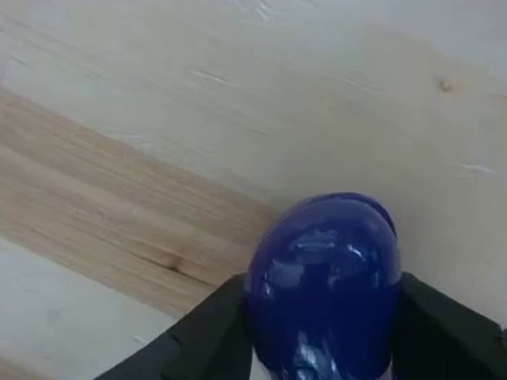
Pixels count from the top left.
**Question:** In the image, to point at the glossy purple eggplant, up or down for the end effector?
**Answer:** up

